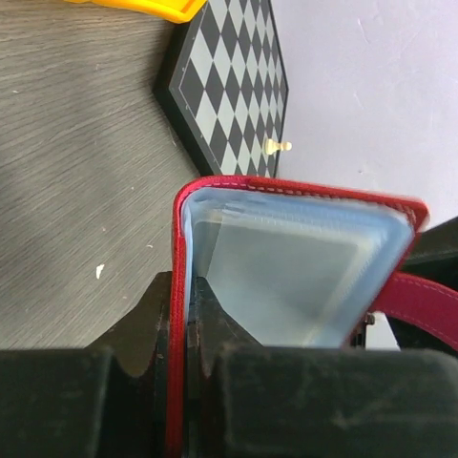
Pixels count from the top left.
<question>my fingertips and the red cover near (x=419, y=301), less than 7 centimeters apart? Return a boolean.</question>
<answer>False</answer>
